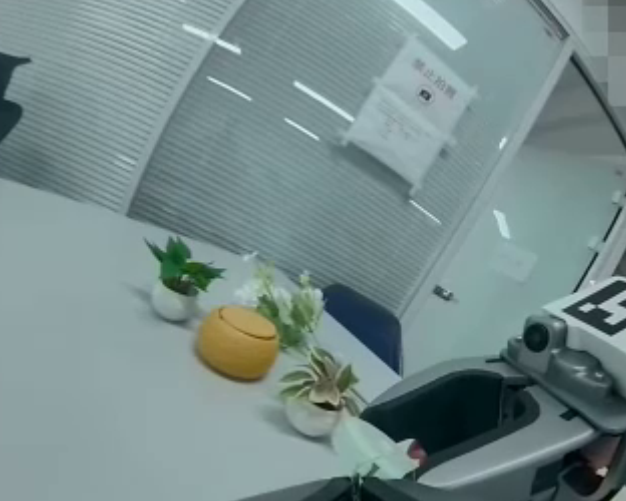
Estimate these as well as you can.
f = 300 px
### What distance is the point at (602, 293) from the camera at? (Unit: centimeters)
The range from the camera to the point at (602, 293) is 14.3 cm.

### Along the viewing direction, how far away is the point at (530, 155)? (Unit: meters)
From the lens, the point at (530, 155) is about 1.737 m away.

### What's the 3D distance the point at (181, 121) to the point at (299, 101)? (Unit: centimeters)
Measured in 3D, the distance from the point at (181, 121) to the point at (299, 101) is 38.9 cm.

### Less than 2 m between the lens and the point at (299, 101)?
Yes

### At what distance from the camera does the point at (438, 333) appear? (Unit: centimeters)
The camera sees the point at (438, 333) at a depth of 189.9 cm.

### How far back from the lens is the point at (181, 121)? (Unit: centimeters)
The camera is separated from the point at (181, 121) by 98.8 cm.

